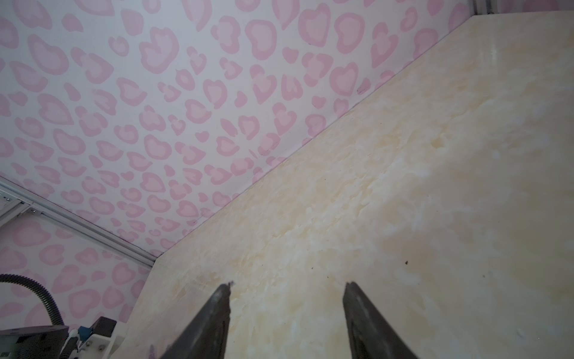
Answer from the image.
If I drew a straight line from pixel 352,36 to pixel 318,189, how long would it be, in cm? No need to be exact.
The Euclidean distance from pixel 352,36 to pixel 318,189 measures 34 centimeters.
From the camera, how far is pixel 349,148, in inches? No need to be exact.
From the viewpoint of this photo, pixel 349,148 is 16 inches away.
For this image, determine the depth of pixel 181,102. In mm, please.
Seen from the camera, pixel 181,102 lies at a depth of 506 millimeters.
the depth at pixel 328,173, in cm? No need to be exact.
From the viewpoint of this photo, pixel 328,173 is 41 centimeters away.
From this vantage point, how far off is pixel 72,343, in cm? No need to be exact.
From the viewpoint of this photo, pixel 72,343 is 28 centimeters away.
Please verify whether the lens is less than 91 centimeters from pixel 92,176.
yes
